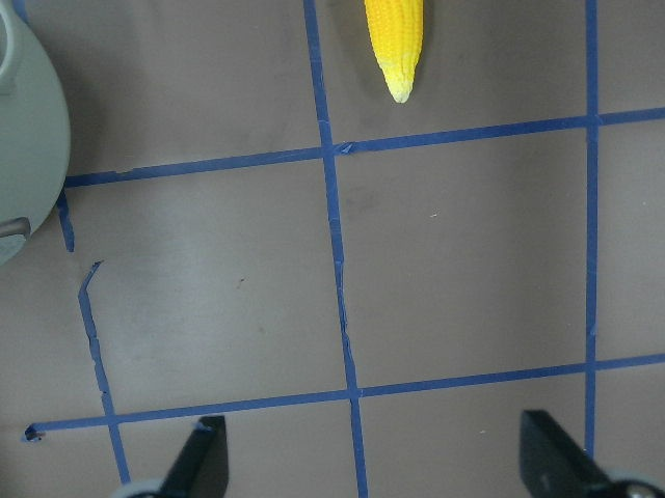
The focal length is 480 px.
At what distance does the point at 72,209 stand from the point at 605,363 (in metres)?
0.532

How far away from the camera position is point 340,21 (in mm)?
406

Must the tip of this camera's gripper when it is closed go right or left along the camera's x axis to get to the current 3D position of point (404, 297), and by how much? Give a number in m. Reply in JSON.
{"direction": "right", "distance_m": 0.055}

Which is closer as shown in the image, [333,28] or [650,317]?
[333,28]

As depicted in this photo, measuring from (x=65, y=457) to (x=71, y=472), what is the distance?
0.019 metres

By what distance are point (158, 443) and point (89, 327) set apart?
13.8cm

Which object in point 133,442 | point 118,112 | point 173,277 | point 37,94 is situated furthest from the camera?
point 133,442

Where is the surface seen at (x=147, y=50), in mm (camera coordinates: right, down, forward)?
(-159, -170, 408)

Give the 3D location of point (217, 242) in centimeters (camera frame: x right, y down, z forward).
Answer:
(-10.7, -0.8, 44.6)

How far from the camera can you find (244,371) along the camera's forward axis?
47.6 centimetres

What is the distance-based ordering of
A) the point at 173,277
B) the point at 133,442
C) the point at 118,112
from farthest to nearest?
the point at 133,442 > the point at 173,277 > the point at 118,112

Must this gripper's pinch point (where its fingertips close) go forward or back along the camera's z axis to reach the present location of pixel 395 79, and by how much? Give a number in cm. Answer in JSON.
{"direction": "forward", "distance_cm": 22.6}

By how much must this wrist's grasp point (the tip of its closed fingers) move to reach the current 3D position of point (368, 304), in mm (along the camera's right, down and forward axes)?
(21, -6, 302)

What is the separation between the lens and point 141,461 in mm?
495

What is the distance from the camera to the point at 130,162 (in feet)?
1.407

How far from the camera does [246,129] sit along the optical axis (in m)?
0.424

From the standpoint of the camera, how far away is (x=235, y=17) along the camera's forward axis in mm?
403

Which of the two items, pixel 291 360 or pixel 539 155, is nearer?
pixel 539 155

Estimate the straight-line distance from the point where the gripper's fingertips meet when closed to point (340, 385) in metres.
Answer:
0.329

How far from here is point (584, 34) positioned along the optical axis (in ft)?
1.349

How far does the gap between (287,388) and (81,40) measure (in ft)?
1.195

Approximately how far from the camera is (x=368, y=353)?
0.473 meters

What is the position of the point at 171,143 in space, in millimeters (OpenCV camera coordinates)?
(-143, -95, 426)

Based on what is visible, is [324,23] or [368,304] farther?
[368,304]

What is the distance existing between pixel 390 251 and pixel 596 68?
240mm

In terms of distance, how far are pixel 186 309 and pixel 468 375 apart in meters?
0.283

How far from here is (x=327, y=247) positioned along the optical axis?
1.475 feet
